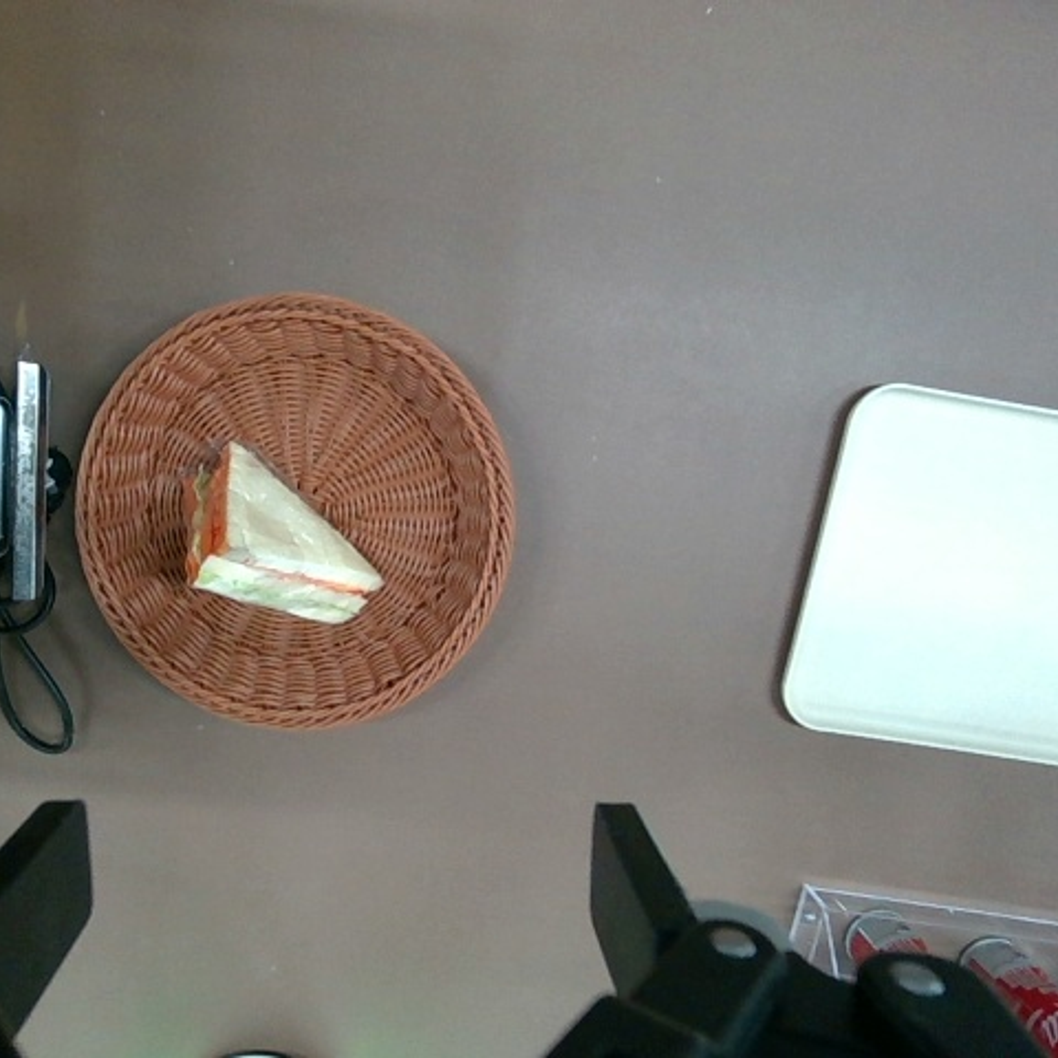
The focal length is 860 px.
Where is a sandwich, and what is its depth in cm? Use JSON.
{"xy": [272, 541], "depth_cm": 52.2}
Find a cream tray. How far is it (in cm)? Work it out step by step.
Location: (979, 576)
Edge pixels: (942, 747), (993, 400)
Apparent size = sqrt((993 - 942)**2 + (747 - 400)**2) = 351 px
Actual size ~ 26.7 cm
Distance = focal length * actual size / apparent size = 860 * 26.7 / 351 = 65.4 cm
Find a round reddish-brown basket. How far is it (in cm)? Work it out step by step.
Location: (406, 419)
Edge pixels: (76, 511), (514, 511)
Apparent size = 514 - 76 = 438 px
Actual size ~ 29.1 cm
Distance = focal length * actual size / apparent size = 860 * 29.1 / 438 = 57.1 cm
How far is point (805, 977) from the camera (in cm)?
10.4
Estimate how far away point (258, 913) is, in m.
0.681
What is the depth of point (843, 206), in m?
0.593
